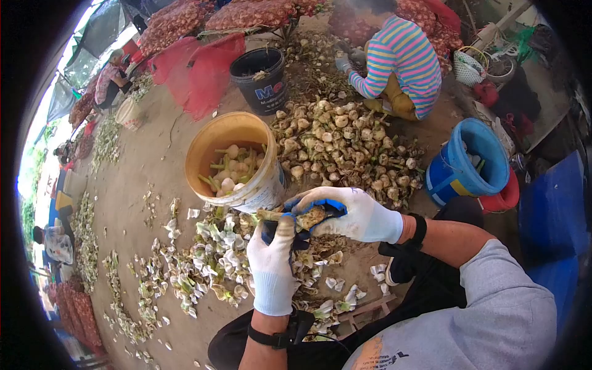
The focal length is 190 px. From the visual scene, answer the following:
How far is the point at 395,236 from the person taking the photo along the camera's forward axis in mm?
268

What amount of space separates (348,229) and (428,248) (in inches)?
5.91

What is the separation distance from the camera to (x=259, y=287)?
239 millimetres

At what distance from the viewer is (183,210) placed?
0.918 m

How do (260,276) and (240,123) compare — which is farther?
(240,123)

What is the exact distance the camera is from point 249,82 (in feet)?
2.506

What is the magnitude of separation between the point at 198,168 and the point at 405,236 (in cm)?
68.7

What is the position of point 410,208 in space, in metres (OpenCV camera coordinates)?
(0.474, 0.086, 0.803)

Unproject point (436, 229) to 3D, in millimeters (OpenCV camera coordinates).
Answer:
(208, 66, 260)

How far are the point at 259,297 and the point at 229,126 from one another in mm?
627

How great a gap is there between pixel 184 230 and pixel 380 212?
103.0cm

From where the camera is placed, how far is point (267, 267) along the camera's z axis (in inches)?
9.62

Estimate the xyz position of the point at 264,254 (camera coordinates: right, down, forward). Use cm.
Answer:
(-6.4, 9.1, 25.5)

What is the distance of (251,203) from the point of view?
0.646 meters

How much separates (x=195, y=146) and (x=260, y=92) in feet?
1.504

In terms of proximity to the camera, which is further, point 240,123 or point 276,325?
point 240,123

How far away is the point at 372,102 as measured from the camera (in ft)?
3.372

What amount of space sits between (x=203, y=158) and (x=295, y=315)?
62.7 centimetres

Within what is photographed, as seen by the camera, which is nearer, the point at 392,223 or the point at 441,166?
the point at 392,223

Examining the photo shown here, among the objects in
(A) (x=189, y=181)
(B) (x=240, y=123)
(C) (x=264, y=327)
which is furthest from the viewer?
(B) (x=240, y=123)

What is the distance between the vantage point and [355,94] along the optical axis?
1.068 meters

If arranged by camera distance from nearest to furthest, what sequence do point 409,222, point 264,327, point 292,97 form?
point 264,327
point 409,222
point 292,97

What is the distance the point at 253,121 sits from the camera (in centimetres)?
62.1
